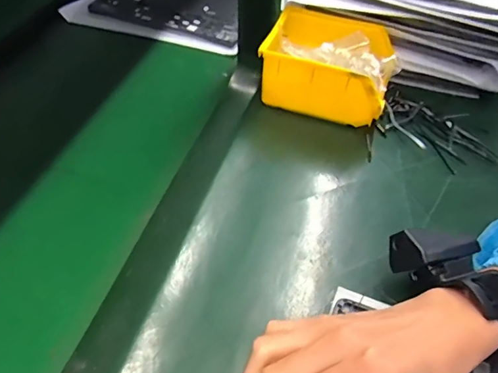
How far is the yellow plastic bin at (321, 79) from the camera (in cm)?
48.1
